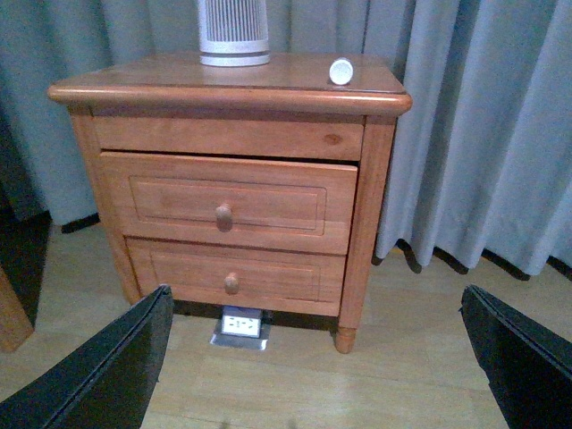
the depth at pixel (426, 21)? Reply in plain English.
Pixel (426, 21) sits 62.2 cm from the camera.
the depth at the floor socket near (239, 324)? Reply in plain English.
The floor socket near (239, 324) sits 73.2 cm from the camera.
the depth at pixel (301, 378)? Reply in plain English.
Pixel (301, 378) sits 66.6 cm from the camera.
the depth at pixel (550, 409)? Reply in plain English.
Pixel (550, 409) sits 7.2 cm from the camera.
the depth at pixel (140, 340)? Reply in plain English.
Pixel (140, 340) sits 8.1 cm from the camera.
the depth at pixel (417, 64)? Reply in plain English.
Pixel (417, 64) sits 66.2 cm from the camera.
